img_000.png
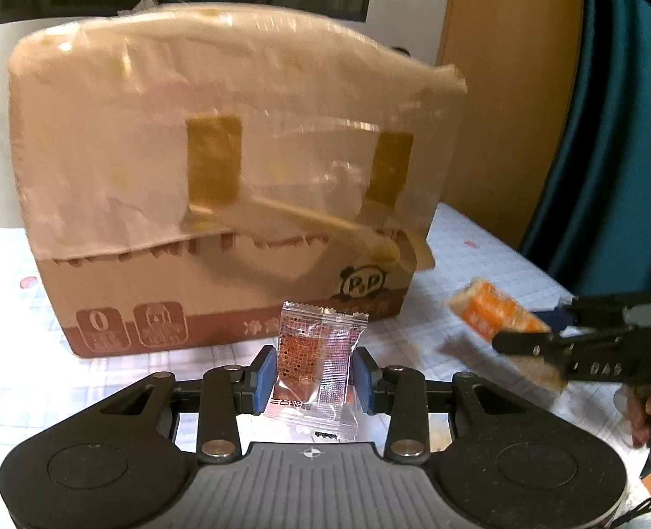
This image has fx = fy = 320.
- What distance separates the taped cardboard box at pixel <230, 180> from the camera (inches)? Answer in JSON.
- {"value_in": 6.3}
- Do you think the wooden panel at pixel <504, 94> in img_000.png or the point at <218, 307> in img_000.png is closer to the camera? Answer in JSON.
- {"value": "point at <218, 307> in img_000.png"}
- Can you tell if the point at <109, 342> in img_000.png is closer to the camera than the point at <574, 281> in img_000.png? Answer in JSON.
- {"value": true}
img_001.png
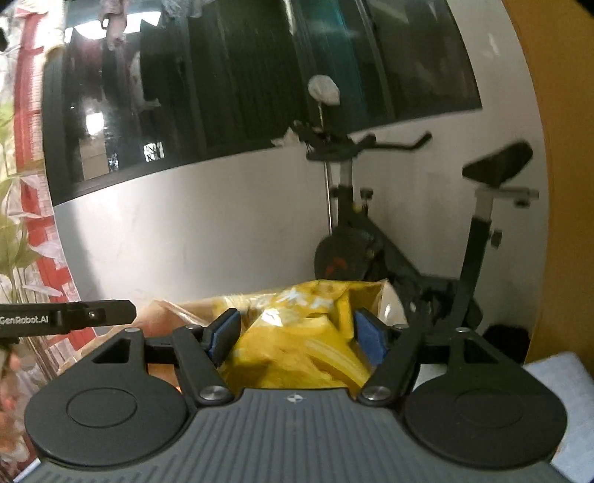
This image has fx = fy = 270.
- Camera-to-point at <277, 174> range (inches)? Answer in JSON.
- {"value_in": 53.9}
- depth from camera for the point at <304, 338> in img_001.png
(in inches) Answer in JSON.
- {"value_in": 4.1}
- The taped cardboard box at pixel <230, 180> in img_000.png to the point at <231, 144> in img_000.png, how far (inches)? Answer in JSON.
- {"value_in": 0.8}
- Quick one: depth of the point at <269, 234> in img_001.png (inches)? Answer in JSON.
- {"value_in": 53.5}
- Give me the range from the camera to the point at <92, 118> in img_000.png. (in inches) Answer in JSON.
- {"value_in": 4.3}
